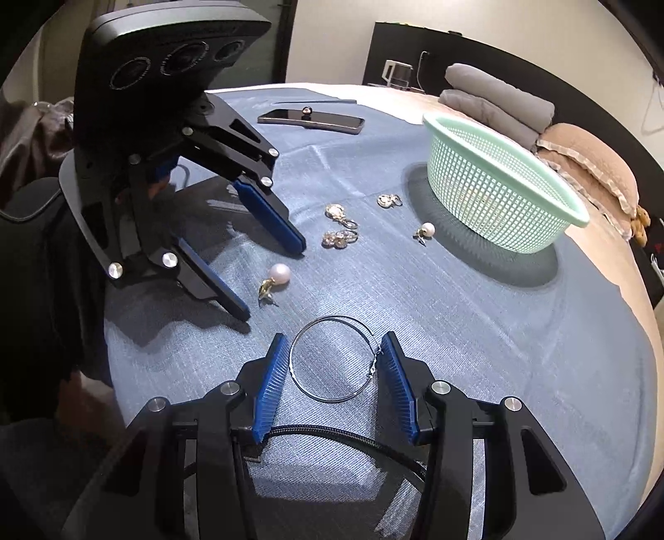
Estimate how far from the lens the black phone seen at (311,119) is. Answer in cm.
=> 33.1 cm
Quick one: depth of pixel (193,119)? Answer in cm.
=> 11.2 cm
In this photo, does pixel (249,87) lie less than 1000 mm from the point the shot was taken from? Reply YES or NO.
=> YES
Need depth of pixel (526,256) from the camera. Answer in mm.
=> 198 mm
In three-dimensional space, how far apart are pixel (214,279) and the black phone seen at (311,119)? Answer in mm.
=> 324 mm
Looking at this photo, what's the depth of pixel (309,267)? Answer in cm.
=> 15.1 cm
